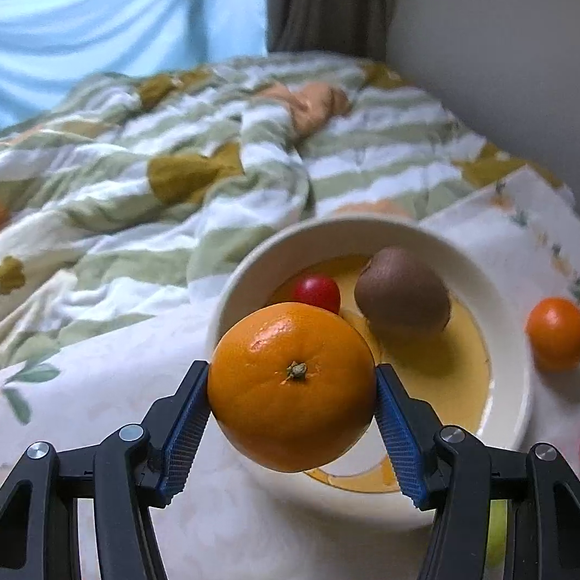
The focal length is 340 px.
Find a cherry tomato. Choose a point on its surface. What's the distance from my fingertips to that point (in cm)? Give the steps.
Where the fingertips would meet: pixel (293, 370), depth ≈ 13.1 cm
Cherry tomato: pixel (315, 290), depth ≈ 20.1 cm
Ahead = object depth - fingertip depth = 20.1 - 13.1 = 7.0 cm
Right of the fingertips ≈ 1.3 cm
Down from the fingertips ≈ -3.0 cm
Distance = √(ahead² + right² + down²) = √(7.0² + 1.3² + (-3.0)²) = 7.7 cm
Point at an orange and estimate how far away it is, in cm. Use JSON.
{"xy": [290, 376], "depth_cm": 8.9}
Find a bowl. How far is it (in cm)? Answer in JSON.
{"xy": [309, 243], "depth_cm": 22.8}
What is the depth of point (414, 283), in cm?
18.8
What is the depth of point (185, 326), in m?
0.226
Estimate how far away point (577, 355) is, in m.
0.175
